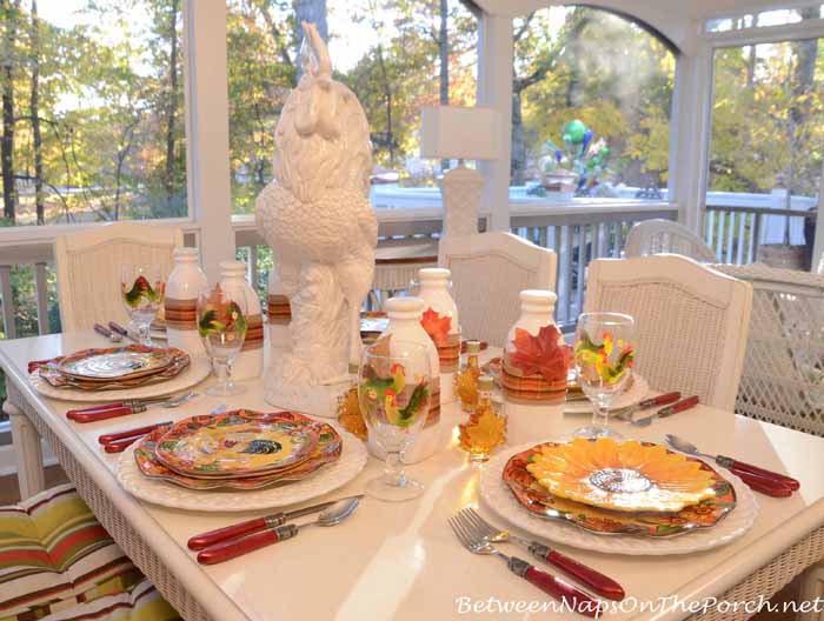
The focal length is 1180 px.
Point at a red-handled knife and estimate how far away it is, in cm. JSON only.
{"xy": [253, 525], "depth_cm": 136.7}
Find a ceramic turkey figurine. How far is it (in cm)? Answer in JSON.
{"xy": [319, 234], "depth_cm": 179.8}
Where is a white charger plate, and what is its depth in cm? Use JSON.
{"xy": [607, 541], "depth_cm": 131.2}
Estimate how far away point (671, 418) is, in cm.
181.5
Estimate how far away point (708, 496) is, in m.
1.396
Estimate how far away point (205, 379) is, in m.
2.003
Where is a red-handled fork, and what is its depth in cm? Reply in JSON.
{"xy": [546, 556], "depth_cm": 130.1}
